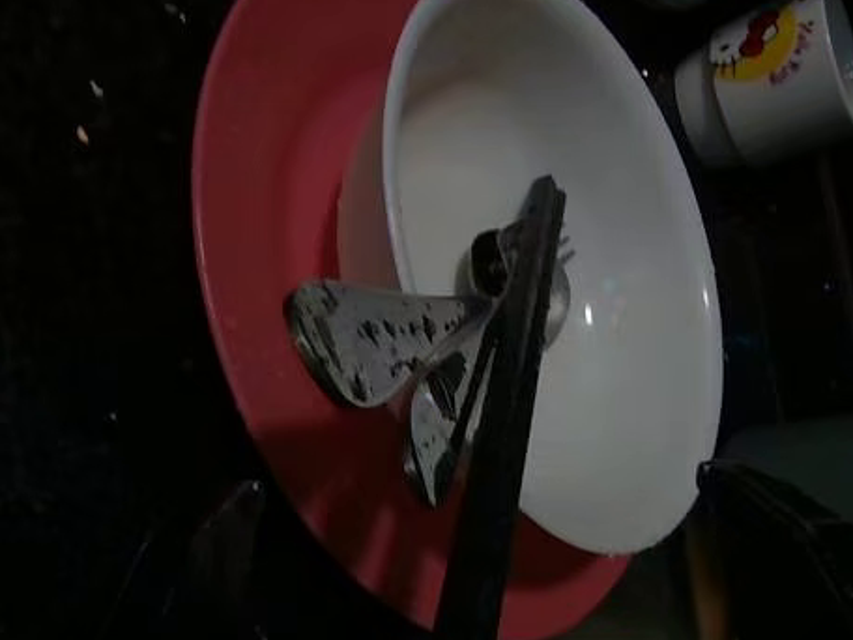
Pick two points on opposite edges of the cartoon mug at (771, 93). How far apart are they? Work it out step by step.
Real size ≈ 8.0 cm
Opposite edges: (748, 14), (790, 156)
Apparent size = √((790 − 748)² + (156 − 14)²) = 148 px
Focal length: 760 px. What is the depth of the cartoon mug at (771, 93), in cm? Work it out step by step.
Depth = focal length × real size ÷ apparent size = 760 × 8.0 ÷ 148 = 41.1 cm
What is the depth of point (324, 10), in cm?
20.4
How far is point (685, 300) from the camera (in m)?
0.250
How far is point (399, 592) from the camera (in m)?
0.197
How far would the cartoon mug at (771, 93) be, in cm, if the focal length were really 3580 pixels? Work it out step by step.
Depth = focal length × real size ÷ apparent size = 3580 × 8.0 ÷ 148 = 193.5 cm
